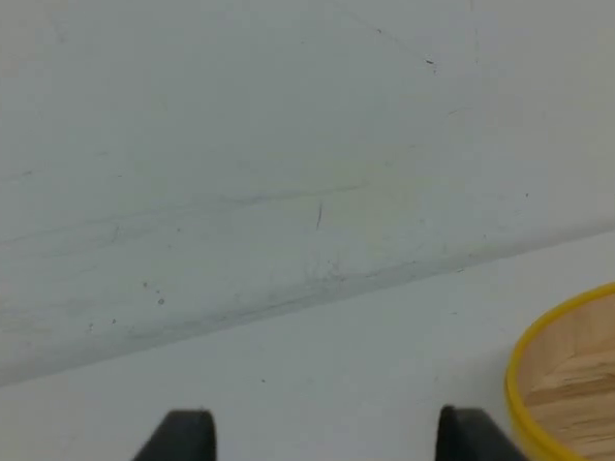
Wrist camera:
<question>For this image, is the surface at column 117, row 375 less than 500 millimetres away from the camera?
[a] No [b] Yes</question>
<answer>a</answer>
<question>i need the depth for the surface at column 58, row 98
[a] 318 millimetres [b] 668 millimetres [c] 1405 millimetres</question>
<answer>b</answer>
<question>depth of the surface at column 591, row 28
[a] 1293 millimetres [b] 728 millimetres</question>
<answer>b</answer>
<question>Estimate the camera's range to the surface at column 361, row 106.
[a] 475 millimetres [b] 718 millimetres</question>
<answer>b</answer>
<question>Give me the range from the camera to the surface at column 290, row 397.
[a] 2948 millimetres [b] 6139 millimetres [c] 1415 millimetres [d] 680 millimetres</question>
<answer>d</answer>
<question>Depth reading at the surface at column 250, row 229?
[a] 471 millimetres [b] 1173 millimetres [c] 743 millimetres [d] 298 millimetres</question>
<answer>c</answer>
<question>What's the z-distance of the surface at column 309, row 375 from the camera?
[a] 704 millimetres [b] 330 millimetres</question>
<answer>a</answer>
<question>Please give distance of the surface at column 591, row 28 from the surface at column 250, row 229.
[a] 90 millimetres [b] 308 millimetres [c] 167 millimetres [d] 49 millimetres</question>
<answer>b</answer>
